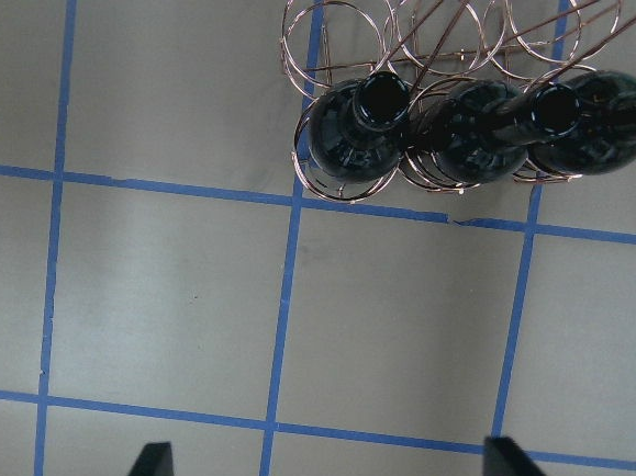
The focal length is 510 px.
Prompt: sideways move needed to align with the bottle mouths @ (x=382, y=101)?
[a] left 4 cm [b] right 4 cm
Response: b

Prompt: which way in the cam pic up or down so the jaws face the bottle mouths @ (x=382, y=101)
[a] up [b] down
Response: a

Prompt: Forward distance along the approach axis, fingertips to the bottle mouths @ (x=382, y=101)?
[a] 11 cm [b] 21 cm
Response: a

